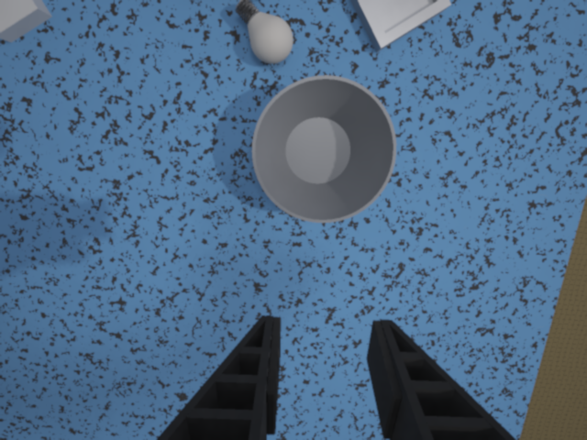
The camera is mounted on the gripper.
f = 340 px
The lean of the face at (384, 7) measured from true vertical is 90 degrees.
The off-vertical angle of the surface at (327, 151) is 90 degrees.
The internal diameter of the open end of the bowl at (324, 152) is 117 mm.
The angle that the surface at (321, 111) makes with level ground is 63 degrees.
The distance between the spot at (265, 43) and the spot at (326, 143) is 107 mm.
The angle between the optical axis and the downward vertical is 12 degrees.
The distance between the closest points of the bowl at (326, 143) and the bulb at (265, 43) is 39 mm.
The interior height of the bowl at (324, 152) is 59 mm.
